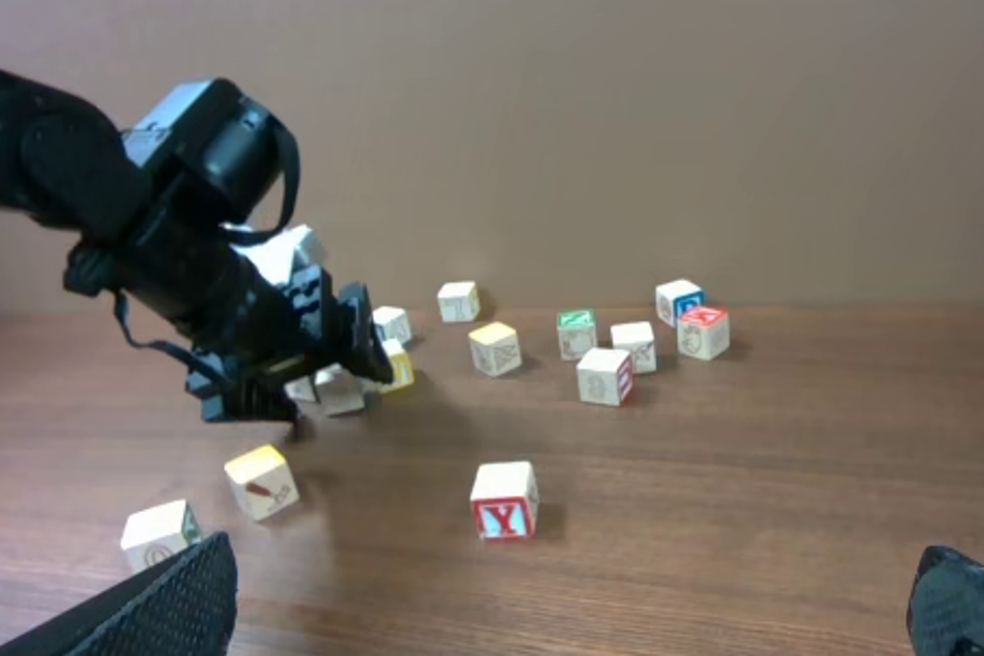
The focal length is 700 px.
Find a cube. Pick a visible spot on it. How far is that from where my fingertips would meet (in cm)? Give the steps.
Where the fingertips would meet: pixel (572, 578), depth ≈ 9.5 cm
Cube: pixel (506, 484), depth ≈ 38.2 cm
Ahead = object depth − fingertip depth = 38.2 − 9.5 = 28.7 cm
Right of the fingertips ≈ -3.7 cm
Down from the fingertips ≈ 5.4 cm
Distance = √(ahead² + right² + down²) = √(28.7² + (-3.7)² + 5.4²) = 29.4 cm
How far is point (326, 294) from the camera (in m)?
0.45
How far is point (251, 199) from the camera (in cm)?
39.3
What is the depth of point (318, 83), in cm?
63.4
